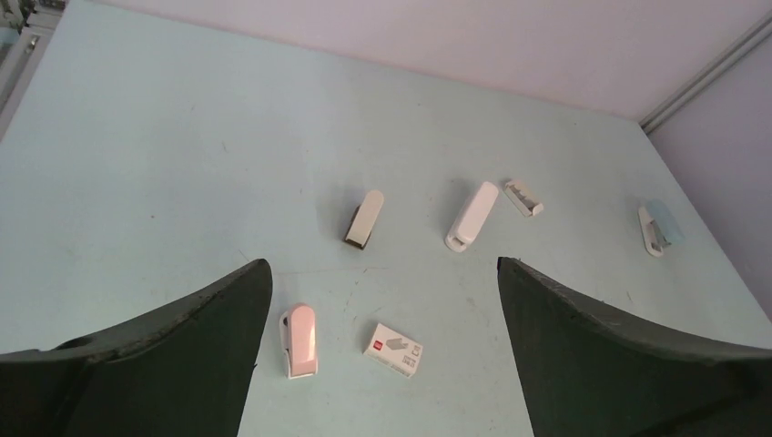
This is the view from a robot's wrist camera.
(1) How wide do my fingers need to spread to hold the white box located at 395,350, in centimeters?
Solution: 3.4 centimeters
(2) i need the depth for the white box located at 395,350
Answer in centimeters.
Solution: 39.7 centimeters
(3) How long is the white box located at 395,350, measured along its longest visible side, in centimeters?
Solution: 5.3 centimeters
